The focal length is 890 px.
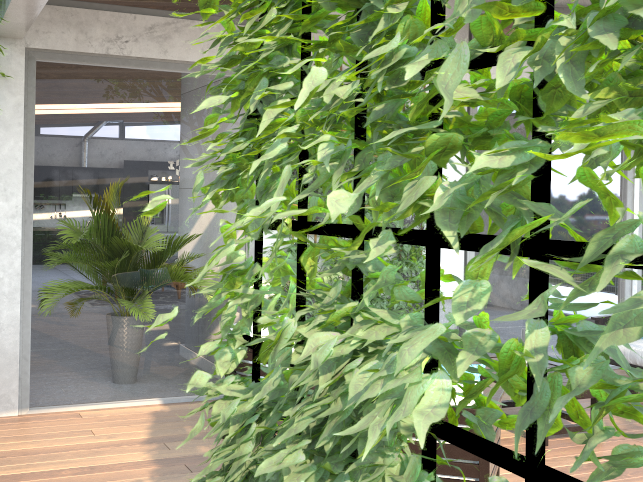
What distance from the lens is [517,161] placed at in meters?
0.82

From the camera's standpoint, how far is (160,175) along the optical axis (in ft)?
22.4

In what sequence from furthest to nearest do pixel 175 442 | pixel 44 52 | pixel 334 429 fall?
pixel 44 52
pixel 175 442
pixel 334 429

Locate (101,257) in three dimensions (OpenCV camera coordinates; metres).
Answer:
(-1.66, 0.12, 6.68)

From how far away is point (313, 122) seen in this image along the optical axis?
1260 mm

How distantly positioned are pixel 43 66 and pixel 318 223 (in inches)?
220

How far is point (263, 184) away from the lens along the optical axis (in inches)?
59.3

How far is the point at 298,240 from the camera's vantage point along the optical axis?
1.43 metres

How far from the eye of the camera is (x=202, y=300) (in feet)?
23.1

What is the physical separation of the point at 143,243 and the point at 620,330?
6.32 meters

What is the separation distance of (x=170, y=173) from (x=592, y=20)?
249 inches

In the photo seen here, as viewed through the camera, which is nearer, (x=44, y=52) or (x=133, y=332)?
(x=44, y=52)

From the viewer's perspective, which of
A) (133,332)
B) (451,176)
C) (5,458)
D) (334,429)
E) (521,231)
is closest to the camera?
(521,231)

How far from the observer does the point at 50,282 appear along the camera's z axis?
21.5 ft

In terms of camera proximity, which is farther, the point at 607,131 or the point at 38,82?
the point at 38,82

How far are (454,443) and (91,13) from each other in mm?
6082

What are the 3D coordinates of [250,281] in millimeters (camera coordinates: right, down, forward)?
(-126, 72, 1579)

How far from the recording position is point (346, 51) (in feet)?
3.88

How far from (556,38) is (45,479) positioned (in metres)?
4.79

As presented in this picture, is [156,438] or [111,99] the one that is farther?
[111,99]

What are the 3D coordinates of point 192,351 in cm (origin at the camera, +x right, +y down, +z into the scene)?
(-101, 87, 702)

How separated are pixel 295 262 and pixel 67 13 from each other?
5341 mm

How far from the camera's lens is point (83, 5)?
6492mm
